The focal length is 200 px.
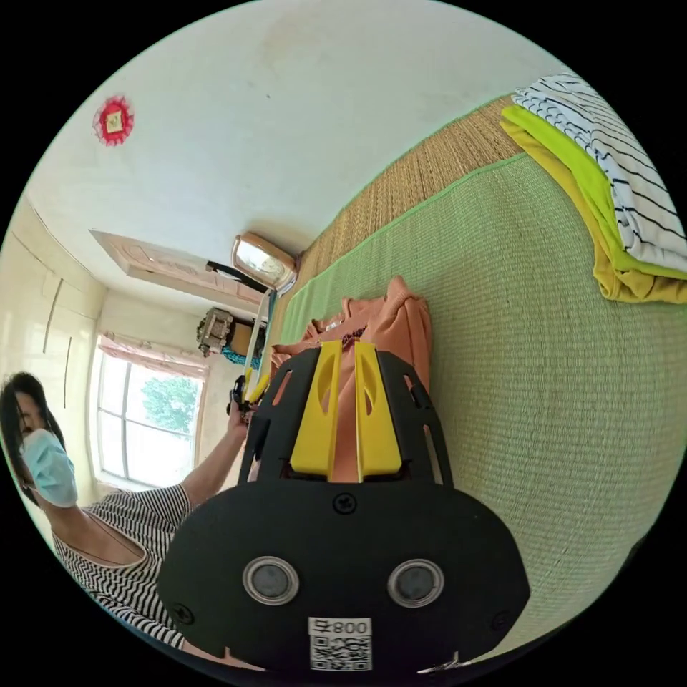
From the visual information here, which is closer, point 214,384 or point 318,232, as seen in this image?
point 318,232

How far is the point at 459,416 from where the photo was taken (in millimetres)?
196

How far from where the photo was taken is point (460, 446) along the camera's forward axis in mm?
182

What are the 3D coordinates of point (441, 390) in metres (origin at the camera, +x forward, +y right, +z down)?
(0.225, 0.118, 0.051)

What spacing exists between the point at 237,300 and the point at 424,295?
7.491ft

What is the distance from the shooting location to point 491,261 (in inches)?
7.64

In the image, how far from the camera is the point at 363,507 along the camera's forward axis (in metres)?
0.043

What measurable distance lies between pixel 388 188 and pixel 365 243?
0.178m

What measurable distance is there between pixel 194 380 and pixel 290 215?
3.034m

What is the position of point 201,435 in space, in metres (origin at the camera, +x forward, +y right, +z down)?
(2.555, -2.319, 1.404)

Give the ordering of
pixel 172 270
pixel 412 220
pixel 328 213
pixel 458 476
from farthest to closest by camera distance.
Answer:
pixel 172 270 > pixel 328 213 > pixel 412 220 > pixel 458 476

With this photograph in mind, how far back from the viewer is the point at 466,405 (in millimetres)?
193

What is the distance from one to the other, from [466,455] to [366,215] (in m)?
0.595

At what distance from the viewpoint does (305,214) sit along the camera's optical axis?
70.6 centimetres

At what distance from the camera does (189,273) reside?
4.858ft

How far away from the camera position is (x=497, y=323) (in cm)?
18.2

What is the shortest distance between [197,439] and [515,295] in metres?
3.801

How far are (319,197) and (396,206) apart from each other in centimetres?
38.4

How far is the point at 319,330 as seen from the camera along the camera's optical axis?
55.0 cm

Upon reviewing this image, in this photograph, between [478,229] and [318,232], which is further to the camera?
[318,232]

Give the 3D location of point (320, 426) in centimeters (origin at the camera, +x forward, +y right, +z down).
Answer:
(7.1, -0.9, 2.9)

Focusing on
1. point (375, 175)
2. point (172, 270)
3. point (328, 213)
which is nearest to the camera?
point (375, 175)

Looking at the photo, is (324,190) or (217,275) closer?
(324,190)
